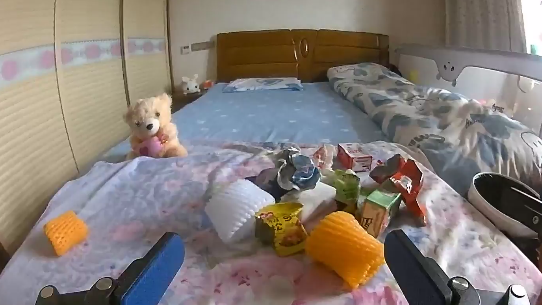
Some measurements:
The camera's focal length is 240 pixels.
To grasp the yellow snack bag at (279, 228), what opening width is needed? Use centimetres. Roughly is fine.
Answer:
6 cm.
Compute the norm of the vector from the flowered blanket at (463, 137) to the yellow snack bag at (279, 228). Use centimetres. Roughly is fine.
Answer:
60 cm.
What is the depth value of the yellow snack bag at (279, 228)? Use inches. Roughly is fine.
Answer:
11 in.
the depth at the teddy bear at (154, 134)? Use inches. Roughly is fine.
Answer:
23 in.
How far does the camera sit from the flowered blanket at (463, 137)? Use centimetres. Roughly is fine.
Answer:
54 cm.
